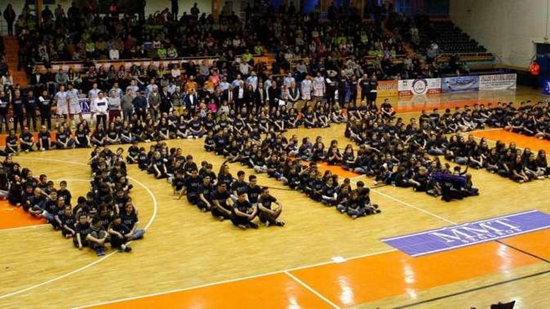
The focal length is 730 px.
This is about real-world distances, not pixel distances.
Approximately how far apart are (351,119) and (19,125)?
613 inches

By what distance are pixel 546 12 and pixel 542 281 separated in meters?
36.5

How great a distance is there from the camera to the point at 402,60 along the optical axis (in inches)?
1891

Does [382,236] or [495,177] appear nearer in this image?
[382,236]

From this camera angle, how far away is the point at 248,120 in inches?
1273

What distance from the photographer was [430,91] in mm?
46094

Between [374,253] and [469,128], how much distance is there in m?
17.6

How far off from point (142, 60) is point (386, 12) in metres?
21.4

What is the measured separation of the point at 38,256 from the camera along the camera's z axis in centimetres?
1823

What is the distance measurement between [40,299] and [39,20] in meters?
29.3

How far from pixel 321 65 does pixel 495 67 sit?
672 inches

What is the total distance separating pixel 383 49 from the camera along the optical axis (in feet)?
156

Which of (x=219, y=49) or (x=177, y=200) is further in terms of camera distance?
(x=219, y=49)

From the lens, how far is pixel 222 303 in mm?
15625

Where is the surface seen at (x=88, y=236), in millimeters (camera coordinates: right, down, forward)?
(-4715, 2069, 18531)

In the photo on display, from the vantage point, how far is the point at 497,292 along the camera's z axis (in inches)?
634

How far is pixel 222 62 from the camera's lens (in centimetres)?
3972

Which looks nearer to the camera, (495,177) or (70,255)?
(70,255)

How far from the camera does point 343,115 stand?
3706cm

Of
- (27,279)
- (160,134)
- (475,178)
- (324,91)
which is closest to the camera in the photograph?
(27,279)

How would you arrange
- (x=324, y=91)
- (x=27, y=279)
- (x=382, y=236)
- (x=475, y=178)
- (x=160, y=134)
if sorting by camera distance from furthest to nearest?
(x=324, y=91), (x=160, y=134), (x=475, y=178), (x=382, y=236), (x=27, y=279)

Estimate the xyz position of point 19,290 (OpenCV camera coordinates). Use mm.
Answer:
(-5637, 3008, 16188)

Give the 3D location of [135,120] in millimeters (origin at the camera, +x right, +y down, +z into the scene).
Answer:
(-5968, -1448, 31469)
